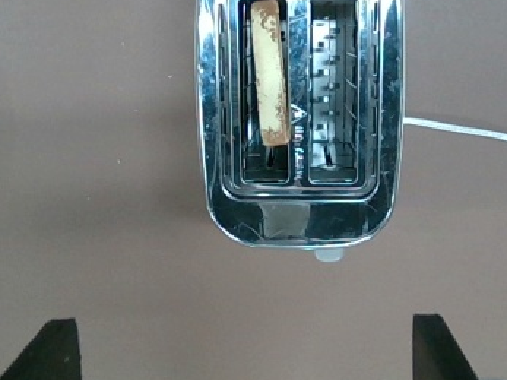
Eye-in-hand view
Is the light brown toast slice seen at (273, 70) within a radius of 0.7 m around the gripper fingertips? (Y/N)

Y

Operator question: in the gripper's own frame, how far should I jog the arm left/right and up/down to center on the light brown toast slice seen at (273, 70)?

right 0.006 m and up 0.066 m

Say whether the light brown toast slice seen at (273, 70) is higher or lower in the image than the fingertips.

higher

